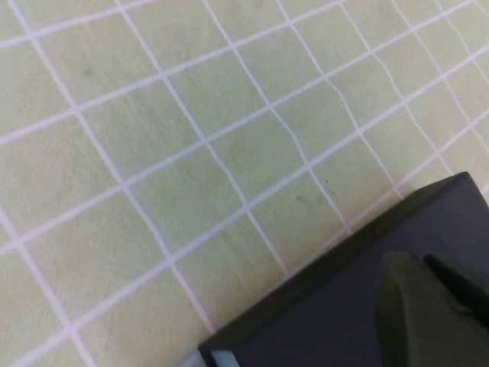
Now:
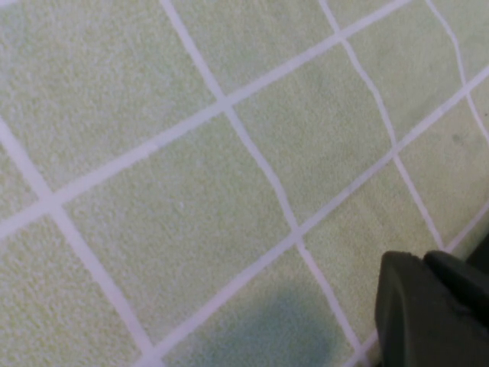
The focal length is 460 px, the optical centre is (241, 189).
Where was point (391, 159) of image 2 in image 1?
[245, 213]
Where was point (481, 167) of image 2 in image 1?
[322, 217]
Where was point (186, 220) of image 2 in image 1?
[94, 251]
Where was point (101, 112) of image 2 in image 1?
[46, 194]
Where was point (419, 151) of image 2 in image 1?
[266, 208]
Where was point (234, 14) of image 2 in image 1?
[130, 136]
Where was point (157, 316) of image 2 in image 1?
[74, 304]
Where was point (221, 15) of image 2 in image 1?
[121, 137]
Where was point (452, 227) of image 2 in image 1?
[295, 257]
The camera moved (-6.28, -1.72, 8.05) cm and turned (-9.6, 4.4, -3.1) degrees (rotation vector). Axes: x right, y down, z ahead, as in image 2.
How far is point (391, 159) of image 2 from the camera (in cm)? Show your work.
In image 1: (245, 213)
Lens distortion: small
Corrected for the turn = (245, 213) rotated by (9.6, -4.4, 3.1) degrees = (210, 135)
Parallax in x = 210 - 391 = -181 px
Pixels from centre = 210 - 241 = -31 px
Depth = (focal length × move right - pixels from centre × move ahead) / parallax = (460 × (-6.28) - (-31) × 8.05) / (-181) = (-2888.8 - (-249.55)) / (-181) = -2639.25 / (-181) = 14.6 cm
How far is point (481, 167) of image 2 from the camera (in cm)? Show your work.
In image 1: (322, 217)
Lens distortion: small
Corrected for the turn = (322, 217) rotated by (9.6, -4.4, 3.1) degrees = (287, 143)
Parallax in x = 287 - 481 = -194 px
Pixels from centre = 287 - 241 = 46 px
Depth = (focal length × move right - pixels from centre × move ahead) / parallax = (460 × (-6.28) - 46 × 8.05) / (-194) = (-2888.8 - 370.3) / (-194) = -3259.1 / (-194) = 16.8 cm
